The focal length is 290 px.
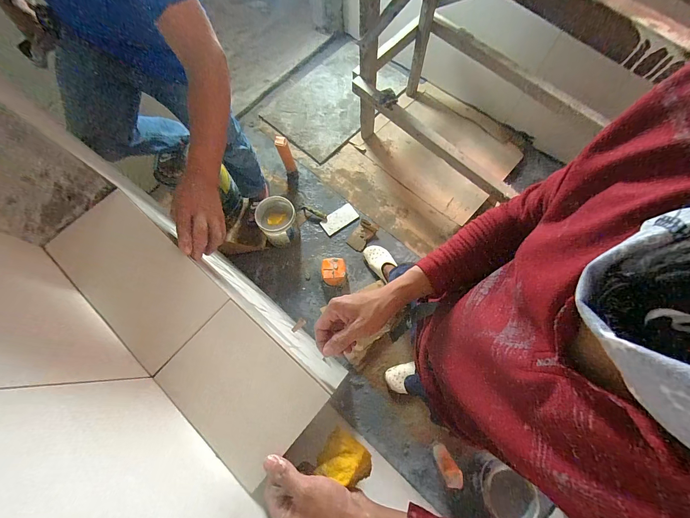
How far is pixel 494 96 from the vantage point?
1589mm

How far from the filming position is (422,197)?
1.54 metres

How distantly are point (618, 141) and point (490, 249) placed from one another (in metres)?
0.21

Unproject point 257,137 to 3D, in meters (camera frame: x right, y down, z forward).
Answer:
(-0.534, -0.739, 1.796)

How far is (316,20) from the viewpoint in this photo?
6.542 feet

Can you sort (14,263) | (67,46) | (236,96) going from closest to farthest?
(14,263) → (67,46) → (236,96)

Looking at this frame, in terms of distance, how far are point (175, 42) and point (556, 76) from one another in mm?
1394

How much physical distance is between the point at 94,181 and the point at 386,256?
1.09m

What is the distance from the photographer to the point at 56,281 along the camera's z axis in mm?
429

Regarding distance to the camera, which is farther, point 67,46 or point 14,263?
point 67,46

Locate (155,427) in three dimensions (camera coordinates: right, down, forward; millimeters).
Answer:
(-211, 187, 328)

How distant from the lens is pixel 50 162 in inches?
16.99

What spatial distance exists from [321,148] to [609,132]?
1601 millimetres

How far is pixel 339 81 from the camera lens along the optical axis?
1883 mm

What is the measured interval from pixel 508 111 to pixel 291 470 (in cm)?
189.2

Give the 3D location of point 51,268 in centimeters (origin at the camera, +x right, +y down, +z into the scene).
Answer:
(-44.4, 1.5, 44.6)

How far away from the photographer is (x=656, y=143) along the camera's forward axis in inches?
7.67

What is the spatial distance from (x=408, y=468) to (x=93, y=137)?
1634 mm

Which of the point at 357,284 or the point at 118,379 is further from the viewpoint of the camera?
the point at 357,284

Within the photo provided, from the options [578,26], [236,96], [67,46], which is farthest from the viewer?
[236,96]

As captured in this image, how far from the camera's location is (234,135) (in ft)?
3.82

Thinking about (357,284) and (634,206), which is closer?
(634,206)

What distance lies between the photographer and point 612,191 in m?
0.22
